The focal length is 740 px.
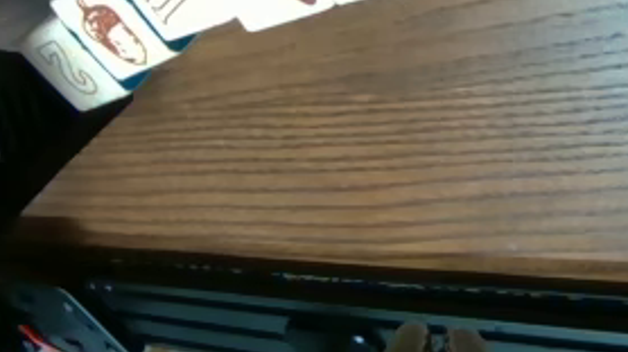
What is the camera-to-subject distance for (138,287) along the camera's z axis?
0.371 meters

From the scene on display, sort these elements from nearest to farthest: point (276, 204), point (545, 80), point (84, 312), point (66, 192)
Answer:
1. point (545, 80)
2. point (276, 204)
3. point (66, 192)
4. point (84, 312)

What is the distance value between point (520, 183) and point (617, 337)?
5.9 cm

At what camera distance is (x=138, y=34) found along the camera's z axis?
20.7 centimetres

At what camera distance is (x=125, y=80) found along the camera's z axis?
227 millimetres

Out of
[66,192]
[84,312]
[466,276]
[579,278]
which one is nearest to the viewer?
[579,278]

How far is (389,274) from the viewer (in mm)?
295

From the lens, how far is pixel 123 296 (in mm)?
390

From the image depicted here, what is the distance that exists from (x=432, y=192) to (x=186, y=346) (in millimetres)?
199

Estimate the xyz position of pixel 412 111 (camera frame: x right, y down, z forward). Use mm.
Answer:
(30, -20, 223)

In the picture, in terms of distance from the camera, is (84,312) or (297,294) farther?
(84,312)

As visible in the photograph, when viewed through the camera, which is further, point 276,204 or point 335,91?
point 276,204

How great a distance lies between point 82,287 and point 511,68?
286 millimetres

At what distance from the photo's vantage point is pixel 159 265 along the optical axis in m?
0.375

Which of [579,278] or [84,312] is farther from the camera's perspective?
[84,312]

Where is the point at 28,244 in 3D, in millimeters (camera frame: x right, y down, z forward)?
(-158, 37, 449)

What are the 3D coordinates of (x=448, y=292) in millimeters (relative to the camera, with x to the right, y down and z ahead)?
(50, 43, 273)

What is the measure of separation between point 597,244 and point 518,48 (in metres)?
0.079

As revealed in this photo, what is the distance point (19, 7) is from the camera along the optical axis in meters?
0.282

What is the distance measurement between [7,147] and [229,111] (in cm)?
7.0

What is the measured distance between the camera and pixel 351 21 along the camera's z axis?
0.207m

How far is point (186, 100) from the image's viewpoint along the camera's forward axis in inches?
10.83
